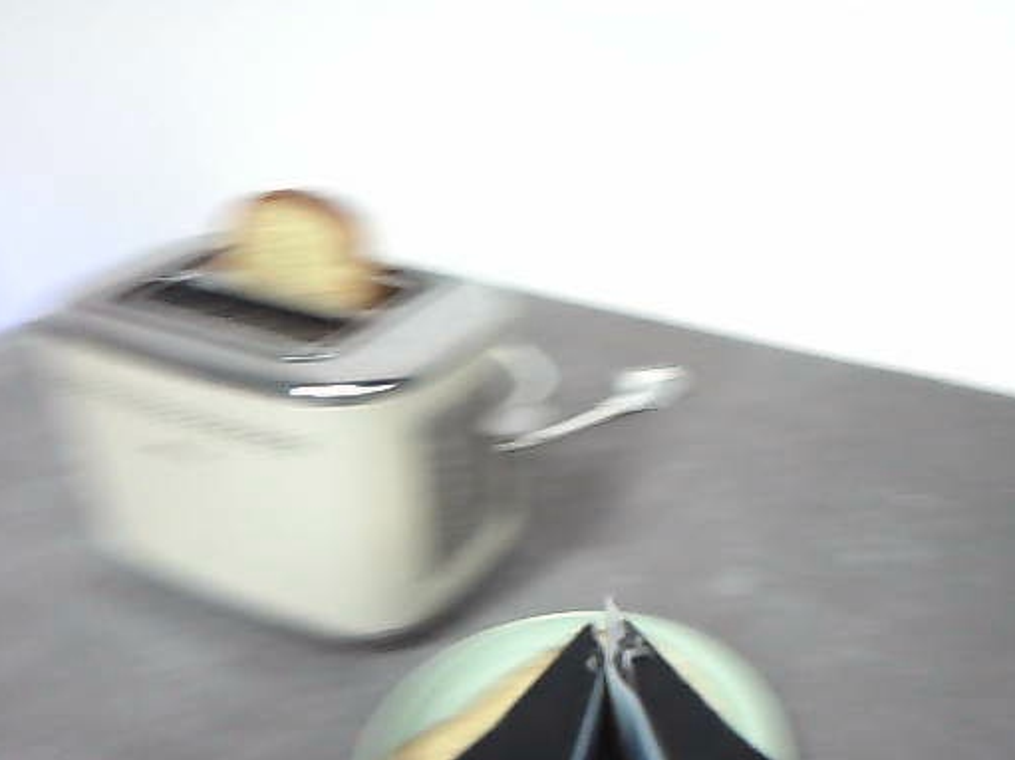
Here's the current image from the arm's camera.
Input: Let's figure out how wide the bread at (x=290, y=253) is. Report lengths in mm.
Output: Approximately 58mm.
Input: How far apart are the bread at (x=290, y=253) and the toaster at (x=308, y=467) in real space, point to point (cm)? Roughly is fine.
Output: Approximately 13cm.
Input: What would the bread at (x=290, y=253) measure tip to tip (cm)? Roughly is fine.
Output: Maybe 8cm.
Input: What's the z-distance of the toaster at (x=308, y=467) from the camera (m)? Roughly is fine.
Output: The toaster at (x=308, y=467) sits about 0.45m away.
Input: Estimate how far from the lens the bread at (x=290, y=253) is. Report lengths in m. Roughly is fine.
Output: It's 0.49m away.
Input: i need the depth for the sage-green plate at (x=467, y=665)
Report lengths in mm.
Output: Approximately 484mm.
